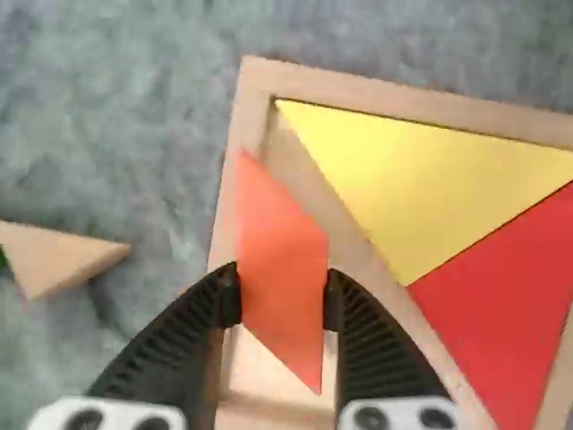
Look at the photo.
**If I drew a straight line from the surface at (251, 362) to the tray near (376, 90), how long would it be? Roughly is fine.**
About 10 cm

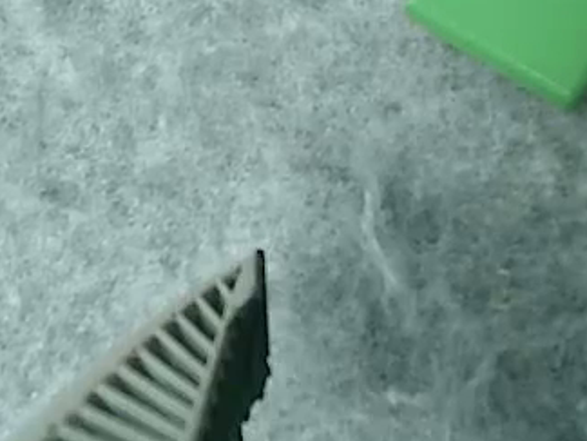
**If I drew a straight line from the surface at (553, 369) to the surface at (452, 274), how long would it be? Roughly is fine.**
About 2 cm

